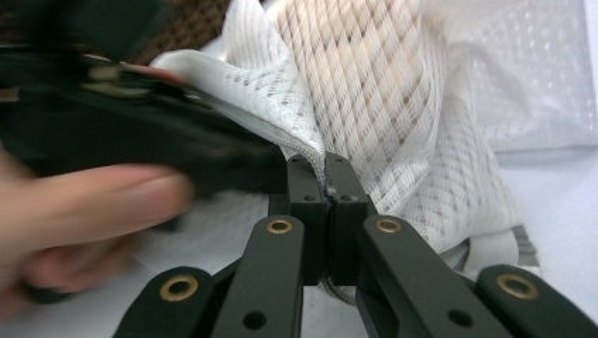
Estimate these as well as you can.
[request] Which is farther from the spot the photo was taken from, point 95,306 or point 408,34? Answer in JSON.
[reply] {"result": "point 95,306"}
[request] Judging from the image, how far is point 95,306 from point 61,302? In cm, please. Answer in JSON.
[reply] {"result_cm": 2.2}
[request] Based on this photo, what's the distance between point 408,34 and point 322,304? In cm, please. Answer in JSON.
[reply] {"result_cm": 12.0}
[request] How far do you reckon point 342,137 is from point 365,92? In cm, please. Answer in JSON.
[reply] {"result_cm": 2.6}
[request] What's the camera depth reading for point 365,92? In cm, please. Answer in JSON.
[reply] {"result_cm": 14.1}
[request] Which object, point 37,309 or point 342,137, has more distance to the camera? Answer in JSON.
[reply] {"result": "point 37,309"}
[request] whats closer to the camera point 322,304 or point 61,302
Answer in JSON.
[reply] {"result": "point 322,304"}
